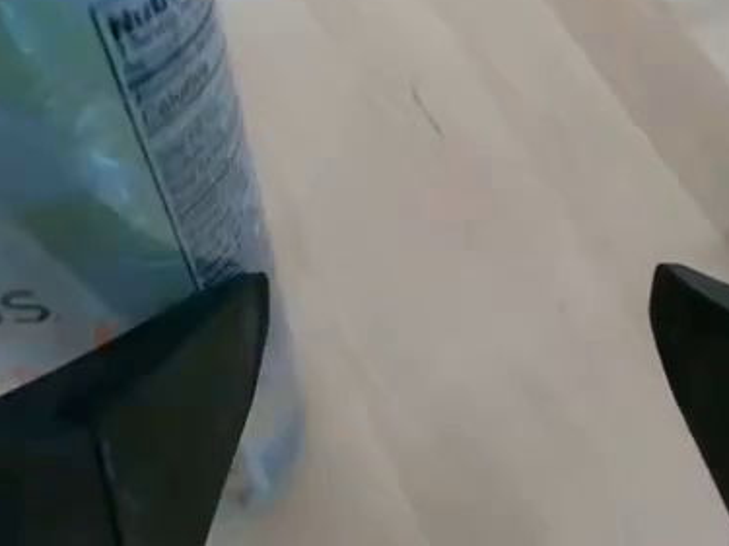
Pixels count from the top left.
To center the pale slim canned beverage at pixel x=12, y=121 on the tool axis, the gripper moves 0.05 metres to the left and 0.04 metres up.
